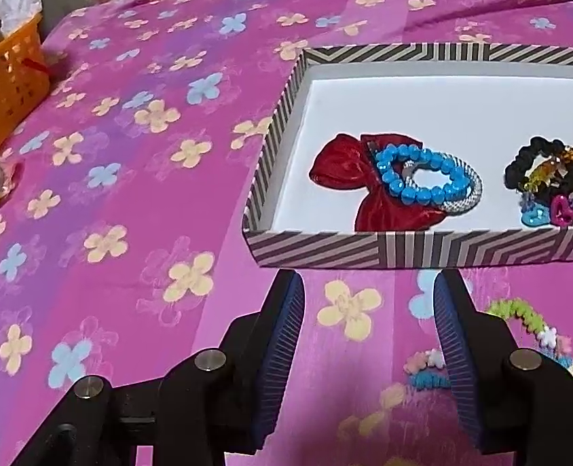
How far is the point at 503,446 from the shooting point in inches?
2.50

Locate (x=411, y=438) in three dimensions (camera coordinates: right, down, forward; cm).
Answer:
(5.4, 10.0, 17.7)

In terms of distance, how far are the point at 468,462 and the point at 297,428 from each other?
83 millimetres

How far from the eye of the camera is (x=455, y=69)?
13.51 inches

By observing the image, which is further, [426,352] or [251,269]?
[251,269]

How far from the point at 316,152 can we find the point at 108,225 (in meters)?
0.178

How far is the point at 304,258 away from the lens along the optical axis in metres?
0.241

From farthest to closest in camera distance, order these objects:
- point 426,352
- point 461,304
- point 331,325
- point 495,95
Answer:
1. point 495,95
2. point 331,325
3. point 426,352
4. point 461,304

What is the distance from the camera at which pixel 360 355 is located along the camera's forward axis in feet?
0.693

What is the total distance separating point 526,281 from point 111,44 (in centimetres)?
64.6

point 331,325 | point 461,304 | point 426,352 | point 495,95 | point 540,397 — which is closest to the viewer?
point 540,397

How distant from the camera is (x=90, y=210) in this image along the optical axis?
1.094ft

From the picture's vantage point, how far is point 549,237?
0.191 meters

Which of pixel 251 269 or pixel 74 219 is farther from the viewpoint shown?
pixel 74 219

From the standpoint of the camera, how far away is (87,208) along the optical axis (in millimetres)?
336

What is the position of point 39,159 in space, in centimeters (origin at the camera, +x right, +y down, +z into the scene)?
(-27.7, -6.7, 39.7)

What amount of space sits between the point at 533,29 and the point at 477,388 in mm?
502

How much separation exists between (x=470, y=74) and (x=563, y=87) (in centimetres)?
9.3

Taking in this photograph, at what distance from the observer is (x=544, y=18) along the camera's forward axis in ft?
1.367

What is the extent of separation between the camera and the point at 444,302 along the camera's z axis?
0.348ft

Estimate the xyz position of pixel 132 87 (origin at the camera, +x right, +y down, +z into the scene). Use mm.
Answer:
(-195, -168, 467)

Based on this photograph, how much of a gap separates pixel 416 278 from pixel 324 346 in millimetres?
66

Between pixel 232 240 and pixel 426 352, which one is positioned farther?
pixel 232 240
